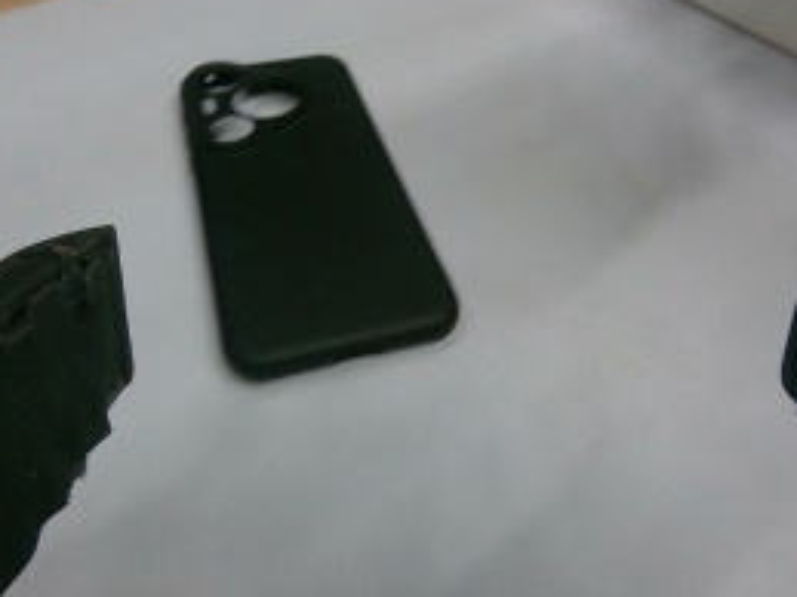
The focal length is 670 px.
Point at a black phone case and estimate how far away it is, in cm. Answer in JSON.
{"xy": [333, 290], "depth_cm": 22.0}
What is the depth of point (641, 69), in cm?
33.8
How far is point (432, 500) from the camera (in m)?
0.18
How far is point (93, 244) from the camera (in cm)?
8.1
